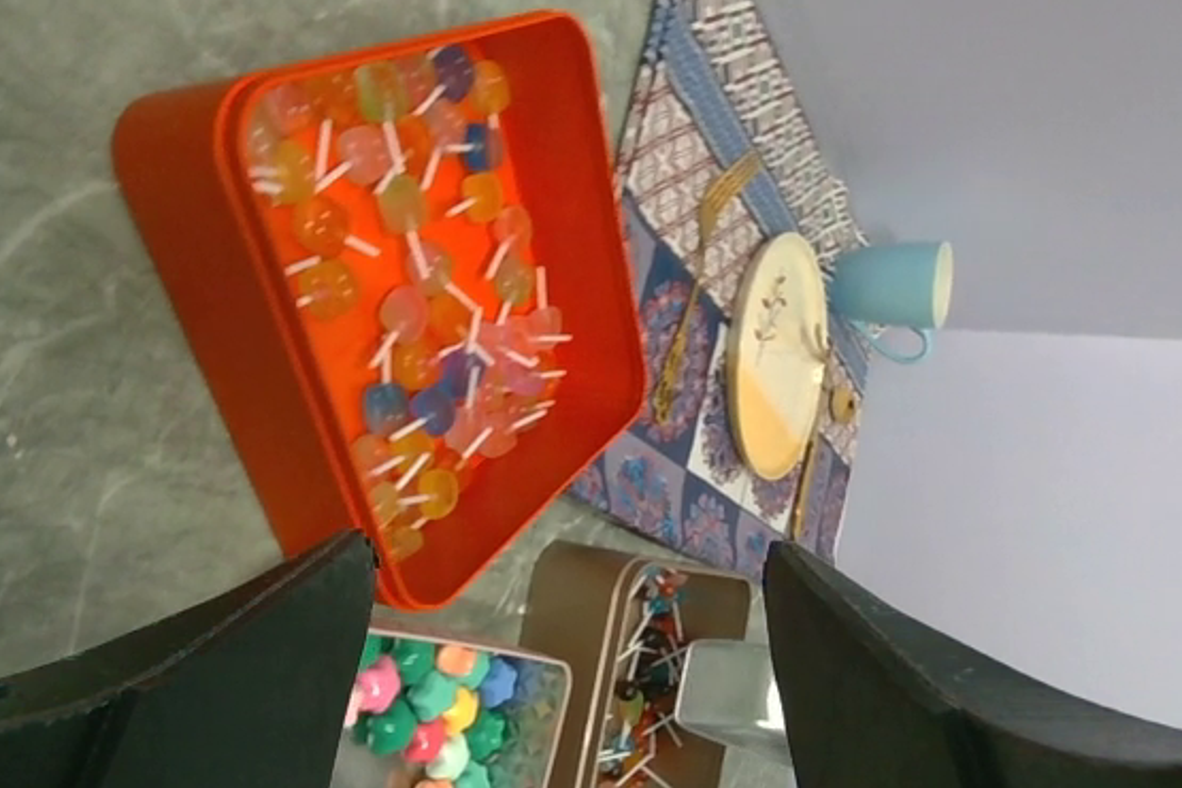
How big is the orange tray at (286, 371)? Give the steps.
True size ~ 18.4 cm
Edge pixels: (341, 53), (457, 593)
Apparent size = sqrt((457 - 341)**2 + (593 - 53)**2) = 552 px
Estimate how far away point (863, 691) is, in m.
0.095
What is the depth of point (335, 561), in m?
0.129
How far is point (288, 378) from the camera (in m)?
0.251
